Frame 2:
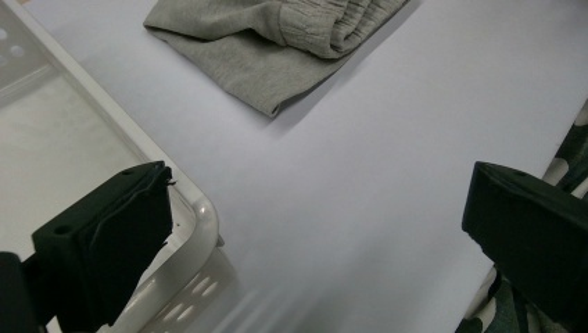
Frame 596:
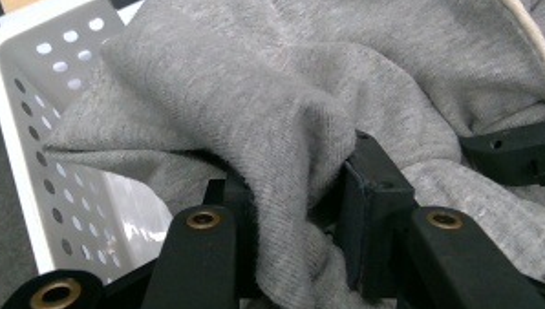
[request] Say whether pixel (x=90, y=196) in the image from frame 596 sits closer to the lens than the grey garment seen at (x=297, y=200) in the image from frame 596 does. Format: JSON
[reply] {"value": false}
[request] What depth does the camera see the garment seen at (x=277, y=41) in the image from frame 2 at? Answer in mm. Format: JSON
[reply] {"value_mm": 236}
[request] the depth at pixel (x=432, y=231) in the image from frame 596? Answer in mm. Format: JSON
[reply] {"value_mm": 70}
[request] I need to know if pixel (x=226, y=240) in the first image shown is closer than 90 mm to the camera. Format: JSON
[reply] {"value": false}
